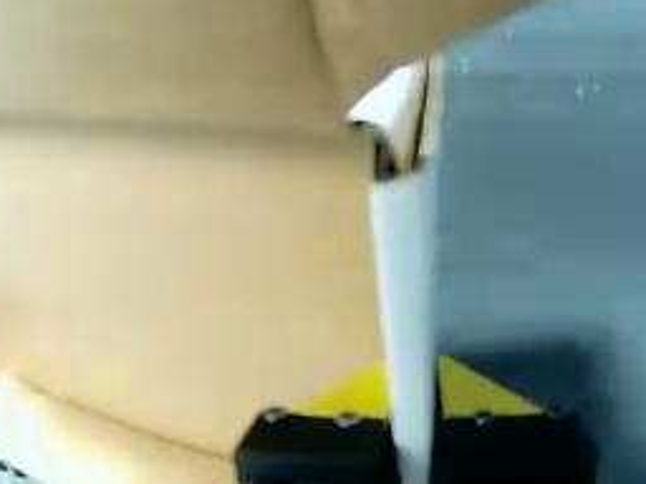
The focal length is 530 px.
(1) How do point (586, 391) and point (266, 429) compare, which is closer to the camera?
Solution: point (266, 429)
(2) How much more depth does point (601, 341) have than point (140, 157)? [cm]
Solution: 4.6 centimetres
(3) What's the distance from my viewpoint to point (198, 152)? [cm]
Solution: 9.8 centimetres
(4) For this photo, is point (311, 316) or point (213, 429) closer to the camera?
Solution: point (311, 316)
